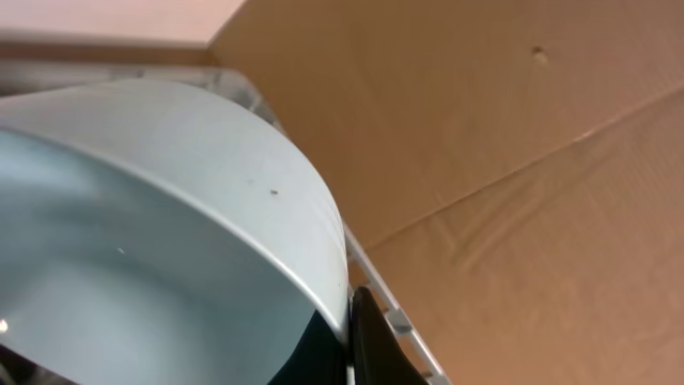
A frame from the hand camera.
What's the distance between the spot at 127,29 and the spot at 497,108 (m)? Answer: approximately 0.449 meters
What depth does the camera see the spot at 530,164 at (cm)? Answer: approximately 43.6 centimeters
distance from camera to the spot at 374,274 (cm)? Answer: approximately 40.0 centimeters
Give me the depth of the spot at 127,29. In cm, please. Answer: approximately 39.6 centimeters
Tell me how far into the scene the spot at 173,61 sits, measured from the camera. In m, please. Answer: approximately 0.484 meters
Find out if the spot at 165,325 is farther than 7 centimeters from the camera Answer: yes
